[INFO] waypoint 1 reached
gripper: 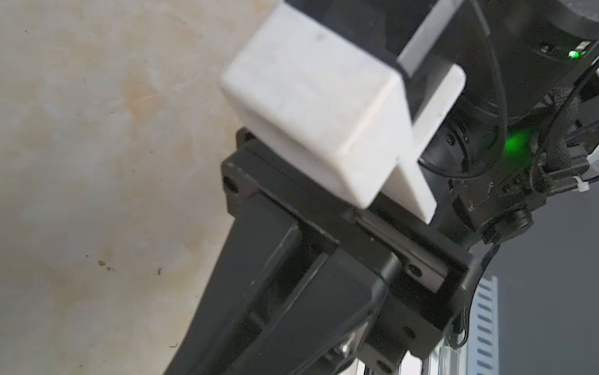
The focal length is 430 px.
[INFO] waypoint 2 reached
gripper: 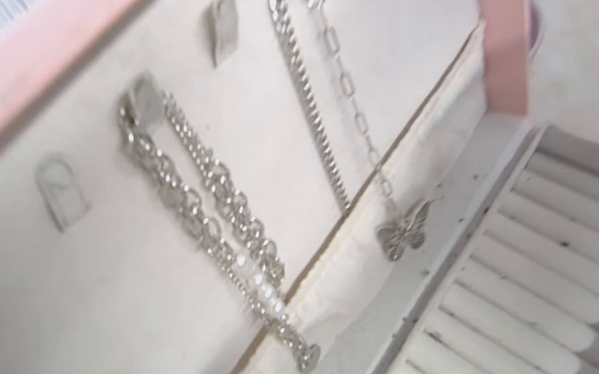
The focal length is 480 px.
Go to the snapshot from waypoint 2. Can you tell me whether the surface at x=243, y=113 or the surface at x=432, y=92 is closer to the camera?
The surface at x=243, y=113
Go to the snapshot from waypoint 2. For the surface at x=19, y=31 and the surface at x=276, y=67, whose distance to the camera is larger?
The surface at x=276, y=67
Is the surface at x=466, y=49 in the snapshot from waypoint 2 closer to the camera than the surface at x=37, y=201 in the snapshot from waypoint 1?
Yes
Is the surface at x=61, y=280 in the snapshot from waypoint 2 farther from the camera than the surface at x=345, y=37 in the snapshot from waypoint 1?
Yes
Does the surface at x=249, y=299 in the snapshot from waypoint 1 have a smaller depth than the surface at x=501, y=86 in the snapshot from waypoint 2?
Yes
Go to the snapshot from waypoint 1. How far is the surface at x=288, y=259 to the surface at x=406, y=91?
~7.8 centimetres
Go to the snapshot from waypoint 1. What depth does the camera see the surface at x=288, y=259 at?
~14.2 centimetres
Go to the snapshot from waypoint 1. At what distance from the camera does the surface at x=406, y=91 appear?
~7.9 centimetres
